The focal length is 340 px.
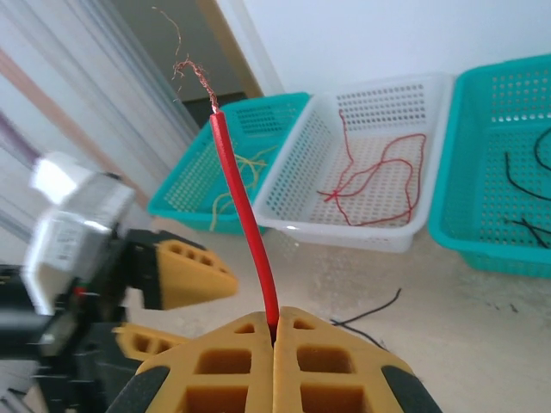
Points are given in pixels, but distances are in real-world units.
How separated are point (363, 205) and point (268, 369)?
0.547 meters

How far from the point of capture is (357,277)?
0.510 meters

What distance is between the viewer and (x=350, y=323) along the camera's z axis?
46.8cm

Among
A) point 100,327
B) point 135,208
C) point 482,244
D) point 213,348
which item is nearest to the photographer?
point 213,348

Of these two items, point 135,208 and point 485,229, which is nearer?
point 485,229

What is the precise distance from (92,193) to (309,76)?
700 millimetres

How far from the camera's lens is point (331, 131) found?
71.7 centimetres

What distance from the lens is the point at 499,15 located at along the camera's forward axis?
20.71 inches

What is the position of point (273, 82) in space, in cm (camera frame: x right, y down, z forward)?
(0.0, -30.5, 84.5)

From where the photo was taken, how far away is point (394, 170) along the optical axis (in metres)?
0.607

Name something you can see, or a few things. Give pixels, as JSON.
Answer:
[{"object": "red cable", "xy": [245, 215]}]

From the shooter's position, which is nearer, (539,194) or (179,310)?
(539,194)

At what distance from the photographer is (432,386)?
382 mm

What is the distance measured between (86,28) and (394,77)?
67.9 centimetres

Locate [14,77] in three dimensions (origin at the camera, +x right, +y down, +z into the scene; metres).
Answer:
(-0.505, -0.246, 0.655)

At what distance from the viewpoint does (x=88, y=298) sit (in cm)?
19.1

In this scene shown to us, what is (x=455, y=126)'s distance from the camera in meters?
0.479

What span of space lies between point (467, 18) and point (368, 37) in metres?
0.167
